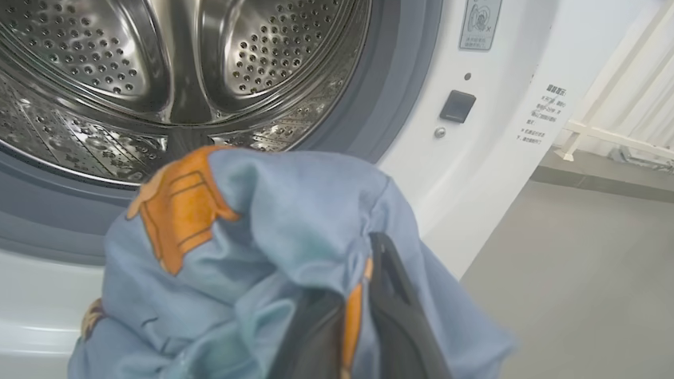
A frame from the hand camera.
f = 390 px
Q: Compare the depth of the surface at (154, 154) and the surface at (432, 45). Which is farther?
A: the surface at (154, 154)
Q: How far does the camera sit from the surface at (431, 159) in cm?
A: 29.6 cm
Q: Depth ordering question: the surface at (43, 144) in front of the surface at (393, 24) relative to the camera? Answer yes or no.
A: no
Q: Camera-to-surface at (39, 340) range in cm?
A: 29.9 cm
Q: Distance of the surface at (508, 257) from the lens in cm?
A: 96.2 cm
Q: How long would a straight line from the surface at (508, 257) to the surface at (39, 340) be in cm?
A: 93.1 cm
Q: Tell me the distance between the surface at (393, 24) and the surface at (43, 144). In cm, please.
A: 29.3 cm
